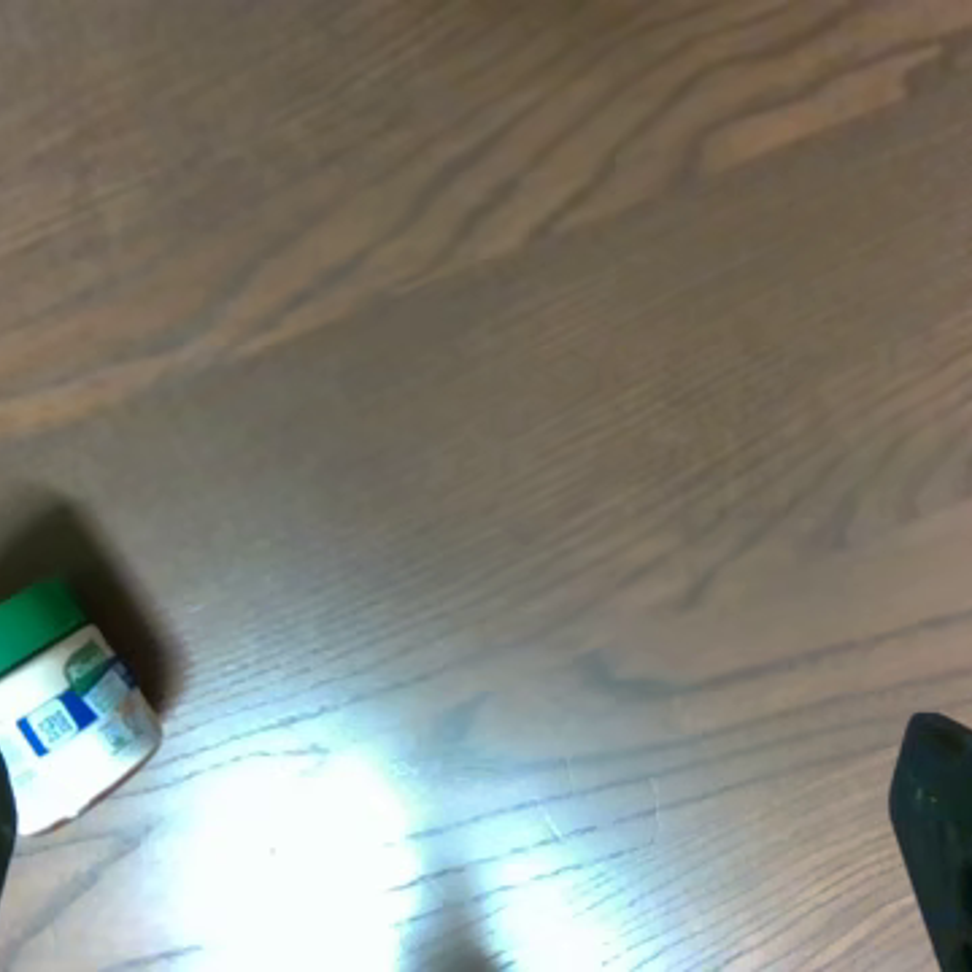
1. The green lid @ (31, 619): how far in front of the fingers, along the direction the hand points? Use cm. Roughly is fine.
Estimated 21 cm.
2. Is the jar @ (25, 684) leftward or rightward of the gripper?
Pretty sure it's left.
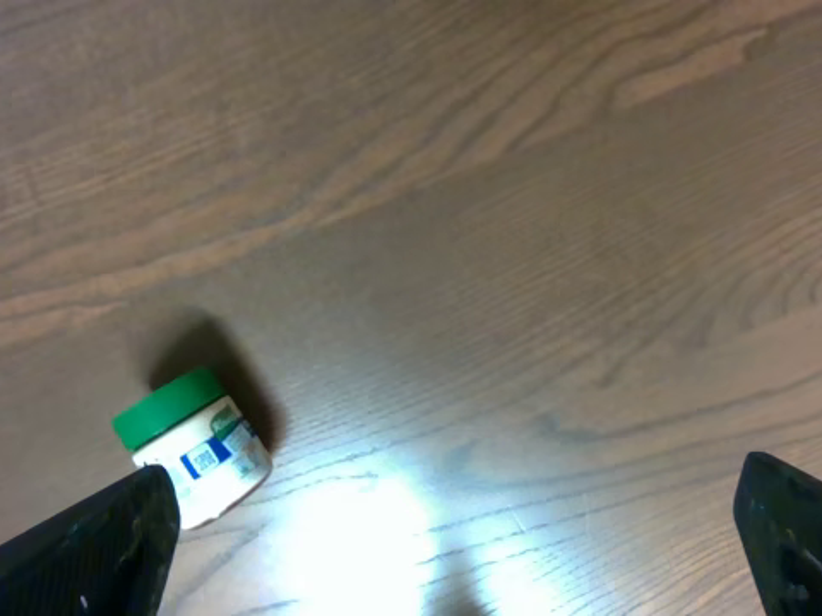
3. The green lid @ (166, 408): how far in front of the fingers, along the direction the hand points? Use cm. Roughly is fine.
Estimated 20 cm.
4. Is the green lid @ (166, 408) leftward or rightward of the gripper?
Pretty sure it's left.
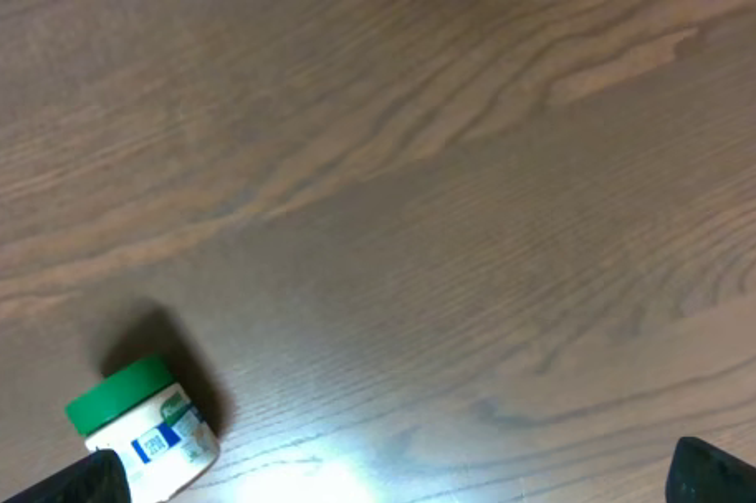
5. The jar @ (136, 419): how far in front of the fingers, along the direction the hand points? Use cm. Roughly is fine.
Estimated 19 cm.
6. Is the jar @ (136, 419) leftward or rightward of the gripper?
Pretty sure it's left.
